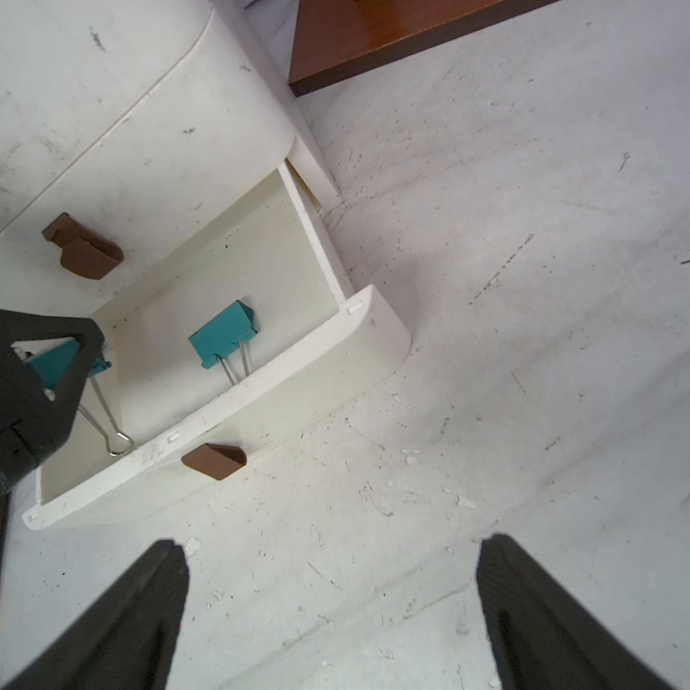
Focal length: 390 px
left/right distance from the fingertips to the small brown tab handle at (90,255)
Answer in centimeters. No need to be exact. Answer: Left by 15 centimeters.
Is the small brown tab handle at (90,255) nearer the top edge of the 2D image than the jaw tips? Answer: Yes.
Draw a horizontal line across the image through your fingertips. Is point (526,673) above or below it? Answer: Below.
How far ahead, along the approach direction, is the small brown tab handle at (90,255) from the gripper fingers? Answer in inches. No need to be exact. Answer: Roughly 7 inches.
